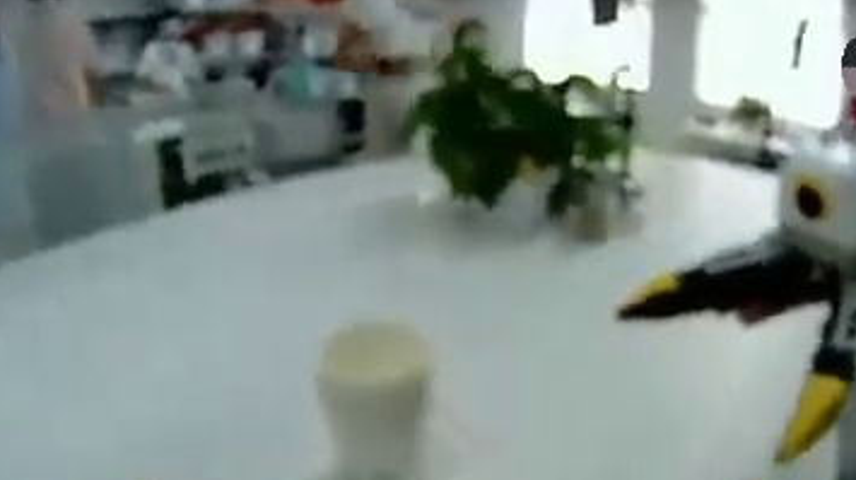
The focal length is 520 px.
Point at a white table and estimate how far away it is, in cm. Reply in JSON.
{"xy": [88, 384], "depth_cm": 43.6}
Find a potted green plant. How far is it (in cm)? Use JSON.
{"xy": [524, 131], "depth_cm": 76.1}
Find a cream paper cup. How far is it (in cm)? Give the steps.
Location: (377, 399)
Opposite edges: (321, 401), (428, 401)
Apparent span = 428 - 321 = 107 px
Actual span: about 6.5 cm
Depth = focal length * actual span / apparent span = 520 * 6.5 / 107 = 31.6 cm
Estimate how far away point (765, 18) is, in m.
3.839
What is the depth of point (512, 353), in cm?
51.8
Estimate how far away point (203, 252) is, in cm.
78.3
